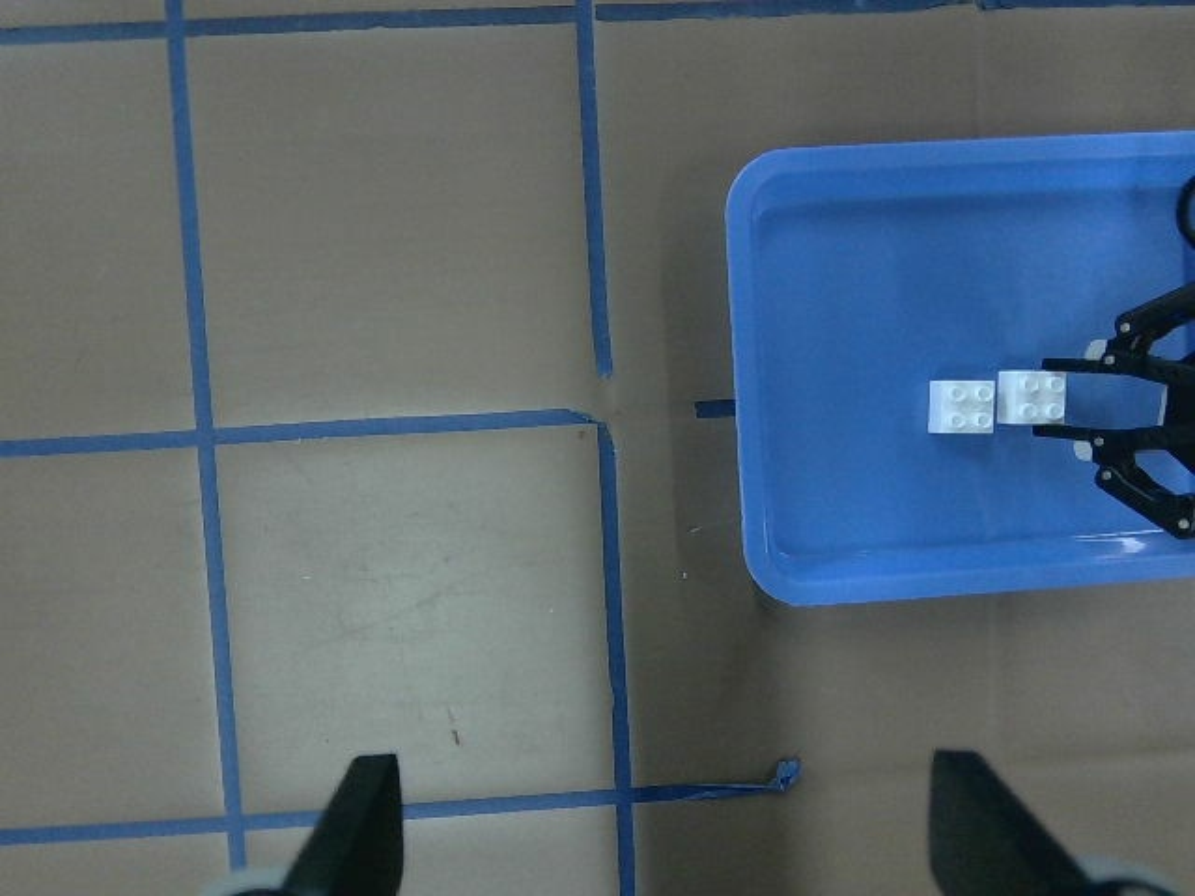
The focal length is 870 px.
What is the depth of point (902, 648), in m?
0.545
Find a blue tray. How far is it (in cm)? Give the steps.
Pixel: (902, 266)
Endpoints: (959, 143), (978, 591)
Size in the image = sqrt((978 - 959)^2 + (591 - 143)^2) = 448 px
Physical size ≈ 26.1 cm
Distance = focal length * physical size / size in the image = 870 * 26.1 / 448 = 50.7 cm
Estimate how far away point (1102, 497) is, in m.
0.545
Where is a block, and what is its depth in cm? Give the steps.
Pixel: (960, 402)
Endpoints: (961, 381), (961, 434)
Size in the image = 434 - 381 = 53 px
Physical size ≈ 3.1 cm
Distance = focal length * physical size / size in the image = 870 * 3.1 / 53 = 50.9 cm
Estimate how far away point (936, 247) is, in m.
0.532
